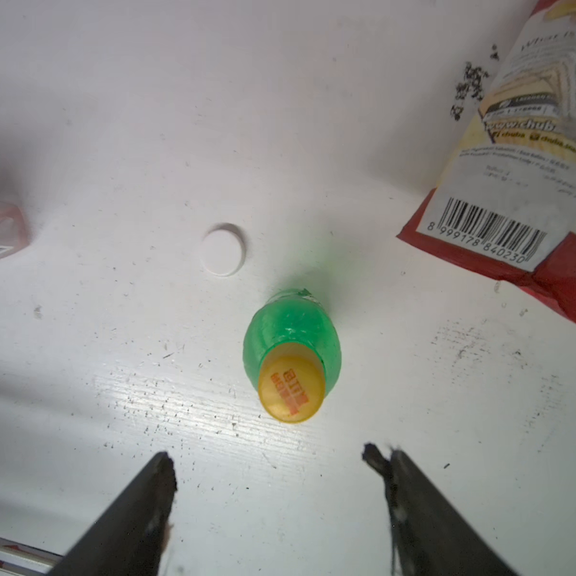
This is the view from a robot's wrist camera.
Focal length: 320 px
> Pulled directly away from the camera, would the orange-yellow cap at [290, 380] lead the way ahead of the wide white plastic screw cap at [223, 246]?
No
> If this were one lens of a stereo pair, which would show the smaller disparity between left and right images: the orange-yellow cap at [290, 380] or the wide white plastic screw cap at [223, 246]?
The wide white plastic screw cap
